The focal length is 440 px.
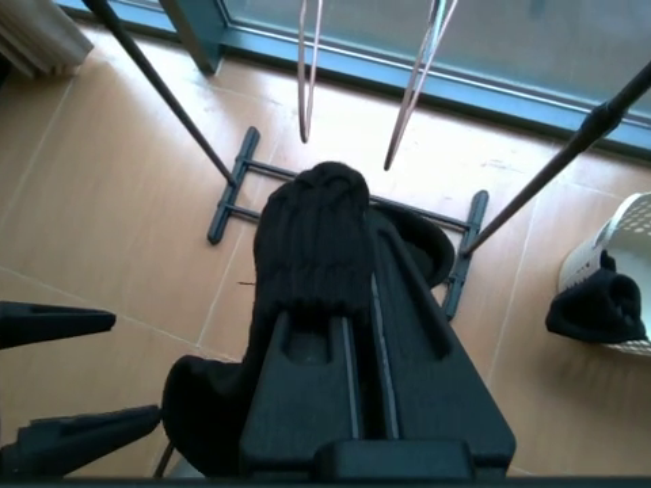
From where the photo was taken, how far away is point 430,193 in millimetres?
1343

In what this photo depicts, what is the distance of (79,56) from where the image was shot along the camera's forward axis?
1.515 m

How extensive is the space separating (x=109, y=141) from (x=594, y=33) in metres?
1.470

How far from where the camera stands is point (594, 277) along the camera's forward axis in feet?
3.140

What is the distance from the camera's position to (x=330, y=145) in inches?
55.66

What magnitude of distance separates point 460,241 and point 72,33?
1.445 m

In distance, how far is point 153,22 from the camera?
1520 mm

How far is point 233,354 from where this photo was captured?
131.0 centimetres

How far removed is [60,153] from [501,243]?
1.494 metres

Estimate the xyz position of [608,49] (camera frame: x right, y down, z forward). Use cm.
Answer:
(69.6, -47.9, 108.8)

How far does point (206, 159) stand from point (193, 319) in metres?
0.525

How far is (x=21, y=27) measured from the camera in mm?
1349

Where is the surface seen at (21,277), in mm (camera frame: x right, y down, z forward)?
(-1022, 112, 1437)

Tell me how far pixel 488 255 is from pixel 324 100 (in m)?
0.714

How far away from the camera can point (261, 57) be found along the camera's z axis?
1474mm

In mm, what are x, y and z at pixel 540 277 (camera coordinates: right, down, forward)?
(617, 96, 1271)

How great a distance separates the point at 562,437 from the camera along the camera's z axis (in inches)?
46.75

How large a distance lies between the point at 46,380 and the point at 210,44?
3.948 feet
